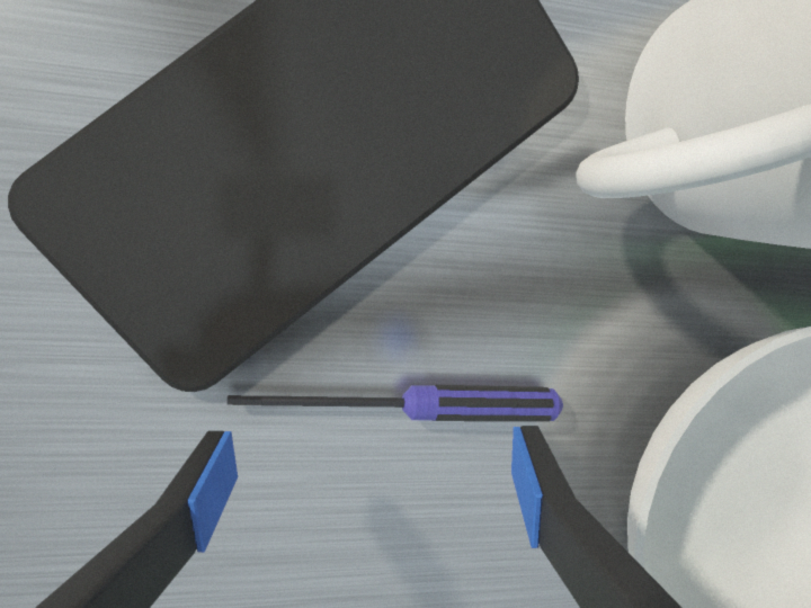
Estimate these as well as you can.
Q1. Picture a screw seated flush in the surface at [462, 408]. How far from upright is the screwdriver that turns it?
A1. 7 degrees.

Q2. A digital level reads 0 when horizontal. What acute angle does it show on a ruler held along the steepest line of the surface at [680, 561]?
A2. 32 degrees.

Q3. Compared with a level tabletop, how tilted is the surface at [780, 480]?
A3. 0 degrees.

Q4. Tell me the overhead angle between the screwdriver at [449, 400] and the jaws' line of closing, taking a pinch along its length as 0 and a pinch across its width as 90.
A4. 6 degrees.

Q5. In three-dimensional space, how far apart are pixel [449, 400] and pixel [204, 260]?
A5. 8.4 cm.

